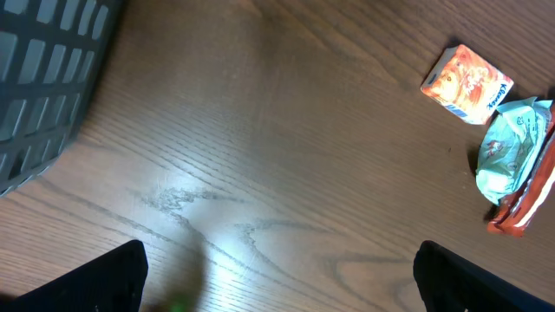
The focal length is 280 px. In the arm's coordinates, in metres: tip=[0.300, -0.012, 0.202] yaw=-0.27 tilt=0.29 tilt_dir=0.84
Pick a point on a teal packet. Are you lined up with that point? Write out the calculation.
Teal packet: at (517, 133)
Going straight down, the gripper lands at: (252, 149)
Gap right in the image ≈ 0.279 m
Gap up in the image ≈ 0.021 m
Image right, in the arm's axes = (cos(yaw), sin(yaw)) = (cos(-0.27), sin(-0.27)) = (0.964, -0.267)
Image up, in the arm's axes = (-sin(yaw), cos(yaw)) = (0.267, 0.964)
Move = gap right * image right + gap up * image up = 0.279 * (0.964, -0.267) + 0.021 * (0.267, 0.964) = (0.275, -0.054) m
Target = tip + move = (0.300, -0.012) + (0.275, -0.054) = (0.575, -0.066) m
Distance to move = sqrt(0.275^2 + (-0.054)^2) = 0.280 m
Lined up (within 0.02 m)? 0.280 >= 0.02, so no
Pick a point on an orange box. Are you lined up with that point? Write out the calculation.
Orange box: at (466, 85)
Going straight down, the gripper lands at: (252, 149)
Gap right in the image ≈ 0.216 m
Gap up in the image ≈ 0.069 m
Image right, in the arm's axes = (cos(yaw), sin(yaw)) = (cos(-0.27), sin(-0.27)) = (0.964, -0.267)
Image up, in the arm's axes = (-sin(yaw), cos(yaw)) = (0.267, 0.964)
Move = gap right * image right + gap up * image up = 0.216 * (0.964, -0.267) + 0.069 * (0.267, 0.964) = (0.227, 0.009) m
Target = tip + move = (0.300, -0.012) + (0.227, 0.009) = (0.527, -0.003) m
Distance to move = sqrt(0.227^2 + 0.009^2) = 0.227 m
Lined up (within 0.02 m)? 0.227 >= 0.02, so no
